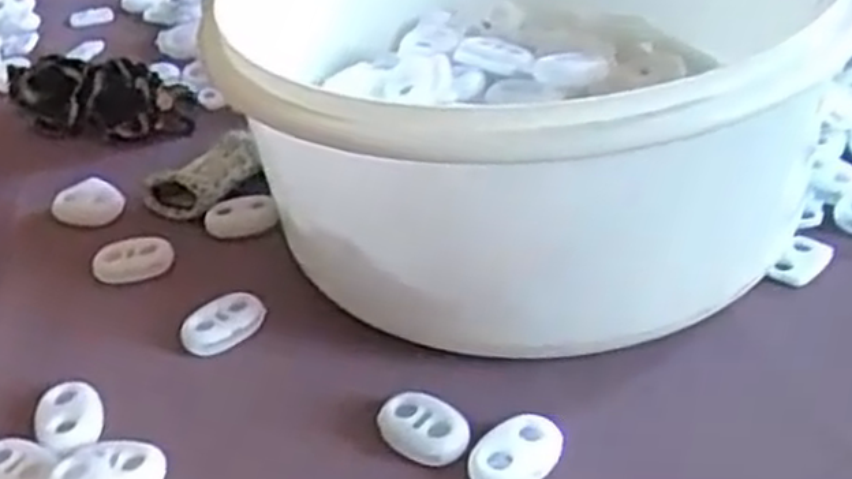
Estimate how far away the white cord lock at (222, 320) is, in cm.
27.3
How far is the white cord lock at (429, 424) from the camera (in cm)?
23.5
